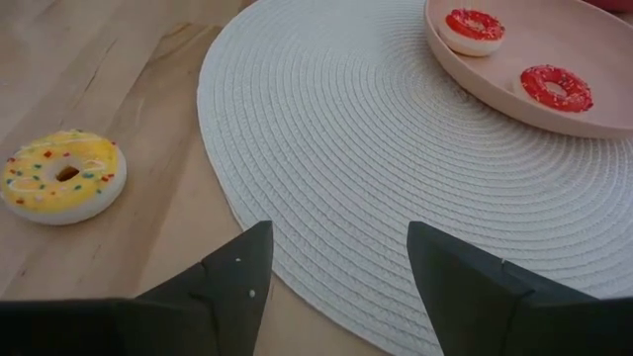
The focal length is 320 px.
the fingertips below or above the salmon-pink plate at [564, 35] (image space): below
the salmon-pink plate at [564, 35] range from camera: 29 centimetres
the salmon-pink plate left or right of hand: right
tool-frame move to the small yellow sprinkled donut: left 13 centimetres, up 1 centimetre and forward 4 centimetres
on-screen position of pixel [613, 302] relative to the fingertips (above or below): below
